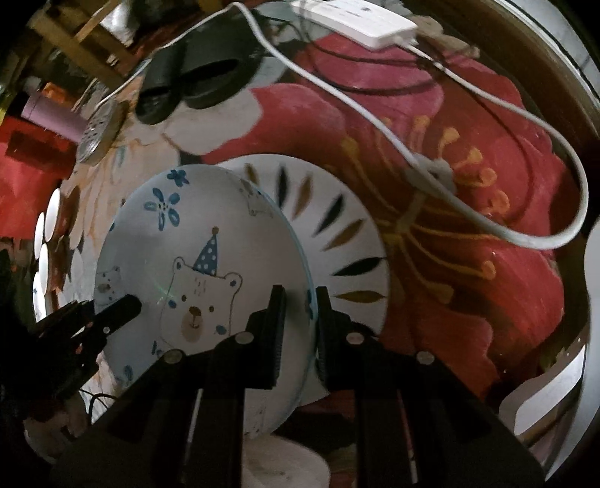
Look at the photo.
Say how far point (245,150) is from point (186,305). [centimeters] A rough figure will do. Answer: 15 cm
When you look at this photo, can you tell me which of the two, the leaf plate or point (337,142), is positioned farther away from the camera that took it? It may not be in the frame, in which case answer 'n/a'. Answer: Point (337,142)
